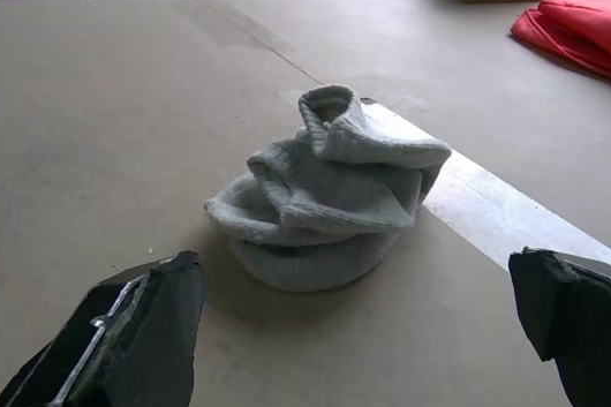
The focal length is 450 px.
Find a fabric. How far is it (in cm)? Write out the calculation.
Position in the image: (324, 201)
Endpoints: (275, 143), (391, 247)
Span in the image = sqrt((391 - 275)**2 + (247 - 143)**2) = 156 px
Physical span ~ 8.0 cm
Depth = focal length * physical span / span in the image = 450 * 8.0 / 156 = 23.1 cm
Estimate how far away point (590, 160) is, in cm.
30.6
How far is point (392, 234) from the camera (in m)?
0.228
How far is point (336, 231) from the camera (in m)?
0.210
